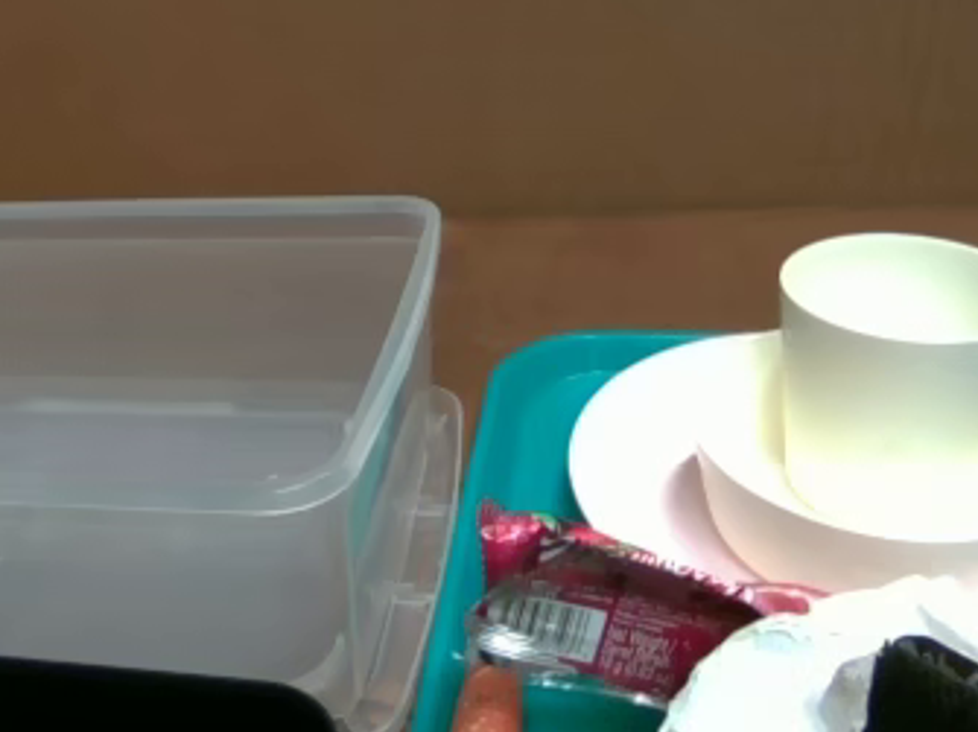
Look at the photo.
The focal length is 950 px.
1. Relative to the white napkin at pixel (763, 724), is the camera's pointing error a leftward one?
Yes
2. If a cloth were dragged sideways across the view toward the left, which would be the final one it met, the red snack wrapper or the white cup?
The red snack wrapper
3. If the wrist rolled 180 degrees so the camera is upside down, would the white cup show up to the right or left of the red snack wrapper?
Left
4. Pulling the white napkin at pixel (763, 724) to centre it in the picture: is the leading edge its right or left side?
Left
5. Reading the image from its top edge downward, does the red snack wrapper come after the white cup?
Yes
